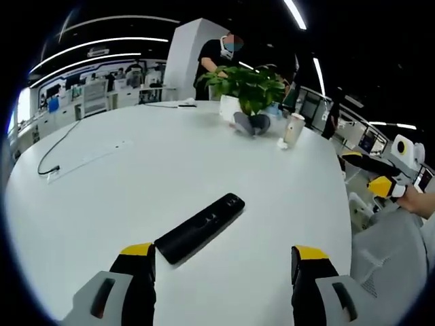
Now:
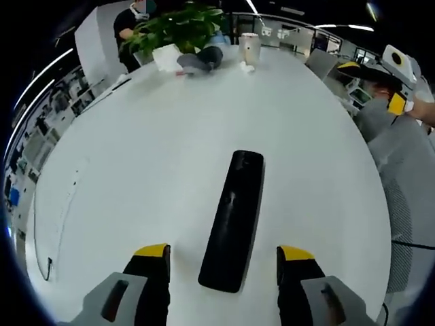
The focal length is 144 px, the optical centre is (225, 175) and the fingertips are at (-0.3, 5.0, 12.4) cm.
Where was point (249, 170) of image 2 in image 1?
[229, 205]
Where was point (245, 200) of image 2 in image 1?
[215, 223]
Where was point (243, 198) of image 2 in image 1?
[216, 222]
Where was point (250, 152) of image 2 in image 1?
[238, 198]
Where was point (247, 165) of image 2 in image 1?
[232, 204]
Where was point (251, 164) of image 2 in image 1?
[233, 202]
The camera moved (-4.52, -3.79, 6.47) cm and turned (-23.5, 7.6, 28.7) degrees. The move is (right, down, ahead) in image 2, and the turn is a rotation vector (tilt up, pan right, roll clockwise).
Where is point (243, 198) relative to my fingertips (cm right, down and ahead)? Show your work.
Match in image 1: (216, 222)
Lens distortion: small
Corrected for the turn = (216, 222) rotated by (23.5, -7.6, -28.7) degrees = (207, 167)
Shift in x = 207 - 243 = -36 px
Pixels from centre = 207 - 225 = -18 px
Depth = (focal length × move right - pixels from centre × move ahead) / shift = (144 × (-4.52) - (-18) × 6.47) / (-36) = (-650.88 - (-116.46)) / (-36) = -534.42 / (-36) = 14.8 cm
Right of the camera = (x - centre x) × depth / focal length = (243 - 225) × 14.8 / 144 = 1.9 cm
Down from the camera = (y - centre y) × depth / focal length = (198 - 175) × 14.8 / 144 = 2.4 cm
Offset = (right, down, depth) - fingertips = (1.9, 2.4, 14.8) - (-0.3, 5.0, 12.4) = (2.2, -2.6, 2.4) cm
Is that point where the fingertips would close? no
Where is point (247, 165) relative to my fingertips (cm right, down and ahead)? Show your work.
Match in image 1: (232, 204)
Lens distortion: small
Corrected for the turn = (232, 204) rotated by (23.5, -7.6, -28.7) degrees = (212, 144)
Shift in x = 212 - 247 = -35 px
Pixels from centre = 212 - 225 = -13 px
Depth = (focal length × move right - pixels from centre × move ahead) / shift = (144 × (-4.52) - (-13) × 6.47) / (-35) = (-650.88 - (-84.11)) / (-35) = -566.77 / (-35) = 16.2 cm
Right of the camera = (x - centre x) × depth / focal length = (247 - 225) × 16.2 / 144 = 2.5 cm
Down from the camera = (y - centre y) × depth / focal length = (165 - 175) × 16.2 / 144 = -1.1 cm
Offset = (right, down, depth) - fingertips = (2.5, -1.1, 16.2) - (-0.3, 5.0, 12.4) = (2.8, -6.1, 3.8) cm
Is that point where the fingertips would close? no
